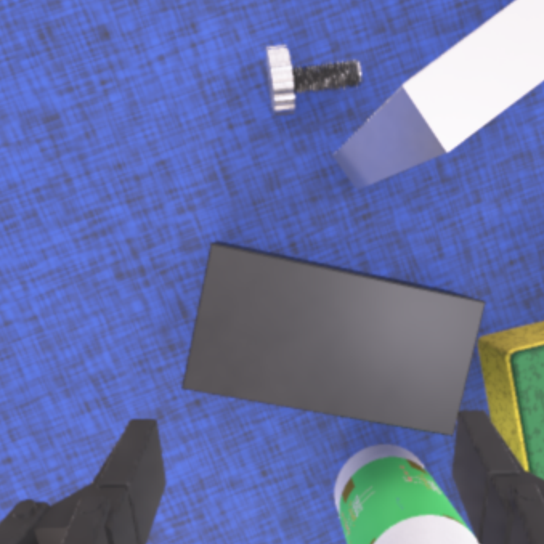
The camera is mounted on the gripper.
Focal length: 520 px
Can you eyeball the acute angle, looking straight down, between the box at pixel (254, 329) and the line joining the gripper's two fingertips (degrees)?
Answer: approx. 14°
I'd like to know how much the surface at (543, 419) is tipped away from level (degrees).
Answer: approx. 0°
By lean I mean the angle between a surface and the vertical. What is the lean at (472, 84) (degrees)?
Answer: approx. 90°
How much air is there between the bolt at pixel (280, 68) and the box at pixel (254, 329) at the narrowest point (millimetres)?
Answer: approx. 59 millimeters
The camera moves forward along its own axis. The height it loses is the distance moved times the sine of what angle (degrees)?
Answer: approx. 85°
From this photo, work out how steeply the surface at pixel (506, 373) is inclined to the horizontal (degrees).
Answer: approx. 89°
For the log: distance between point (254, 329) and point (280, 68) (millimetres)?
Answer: approx. 108 millimeters
